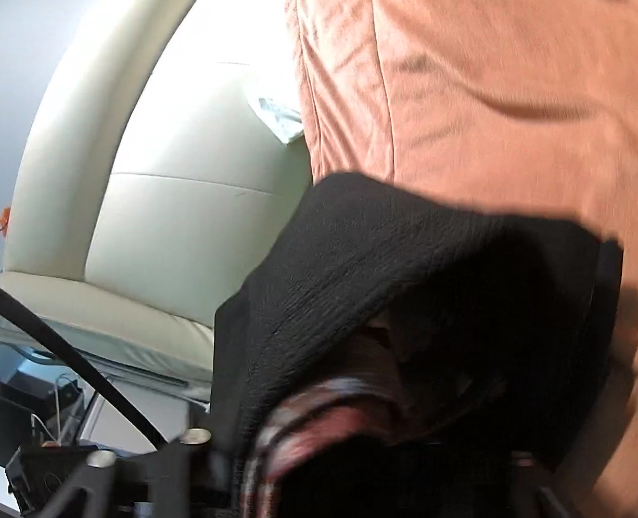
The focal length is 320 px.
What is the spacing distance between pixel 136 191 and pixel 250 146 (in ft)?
0.72

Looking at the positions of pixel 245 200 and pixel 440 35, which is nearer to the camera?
pixel 440 35

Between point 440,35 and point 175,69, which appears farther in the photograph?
point 175,69

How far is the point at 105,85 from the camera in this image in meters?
0.47

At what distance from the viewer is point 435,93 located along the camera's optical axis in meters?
0.17

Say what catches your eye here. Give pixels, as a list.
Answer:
- pants (367, 256)

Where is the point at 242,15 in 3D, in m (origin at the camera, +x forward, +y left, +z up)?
(0.425, 0.119, 0.404)

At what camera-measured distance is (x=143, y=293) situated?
22.57 inches

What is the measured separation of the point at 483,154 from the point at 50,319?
673 mm

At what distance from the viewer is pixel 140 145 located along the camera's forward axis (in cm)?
50.4

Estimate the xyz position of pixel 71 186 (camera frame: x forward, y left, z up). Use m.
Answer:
(0.515, 0.488, 0.160)

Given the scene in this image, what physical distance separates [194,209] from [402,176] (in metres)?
0.43

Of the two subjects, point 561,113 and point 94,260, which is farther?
point 94,260

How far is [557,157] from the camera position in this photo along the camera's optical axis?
127 millimetres

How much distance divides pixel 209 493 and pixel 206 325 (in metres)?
0.58

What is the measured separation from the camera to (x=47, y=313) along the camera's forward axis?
1.506 feet

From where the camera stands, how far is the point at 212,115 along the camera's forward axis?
1.642ft

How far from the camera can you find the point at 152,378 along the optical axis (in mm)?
548
